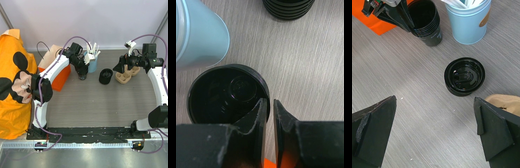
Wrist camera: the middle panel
Does the cup at <225, 94> lie closer than 1.5 in to the tips of the claw?
no
